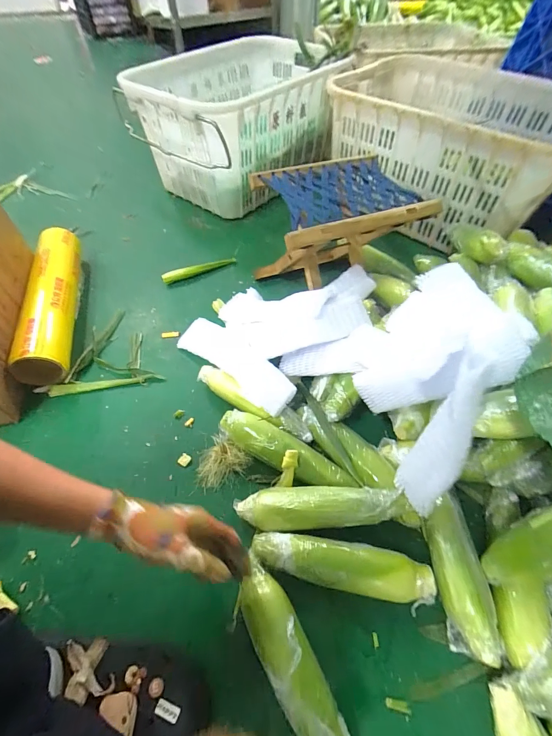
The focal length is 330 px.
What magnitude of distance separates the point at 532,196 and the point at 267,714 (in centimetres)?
99.6

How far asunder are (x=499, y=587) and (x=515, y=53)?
1447 millimetres

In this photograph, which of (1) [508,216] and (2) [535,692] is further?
(1) [508,216]

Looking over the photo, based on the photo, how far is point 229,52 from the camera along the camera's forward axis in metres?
0.986

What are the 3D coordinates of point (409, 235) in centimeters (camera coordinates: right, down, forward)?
(37.0, -36.7, 92.9)

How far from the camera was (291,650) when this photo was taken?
371mm

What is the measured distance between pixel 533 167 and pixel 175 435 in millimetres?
870

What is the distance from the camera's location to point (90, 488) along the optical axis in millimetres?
340

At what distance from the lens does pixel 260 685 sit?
382mm

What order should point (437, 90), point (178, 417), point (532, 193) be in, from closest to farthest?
point (178, 417)
point (532, 193)
point (437, 90)

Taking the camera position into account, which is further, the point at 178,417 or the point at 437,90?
the point at 437,90

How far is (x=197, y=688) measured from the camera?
0.373 m

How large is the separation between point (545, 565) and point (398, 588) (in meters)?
0.162

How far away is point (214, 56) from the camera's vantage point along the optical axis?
989mm

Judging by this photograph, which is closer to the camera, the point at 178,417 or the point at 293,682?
the point at 293,682

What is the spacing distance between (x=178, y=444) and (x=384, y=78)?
1252mm

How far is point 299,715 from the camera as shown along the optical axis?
0.347 meters

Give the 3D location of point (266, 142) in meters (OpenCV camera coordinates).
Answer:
(-0.024, -0.598, 0.887)

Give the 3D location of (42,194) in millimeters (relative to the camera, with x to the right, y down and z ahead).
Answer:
(-714, -531, 1023)

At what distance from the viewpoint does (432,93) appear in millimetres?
1169

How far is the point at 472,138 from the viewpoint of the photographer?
70.5 cm

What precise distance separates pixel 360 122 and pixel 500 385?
2.507ft

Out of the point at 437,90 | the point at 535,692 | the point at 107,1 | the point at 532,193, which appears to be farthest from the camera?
the point at 107,1
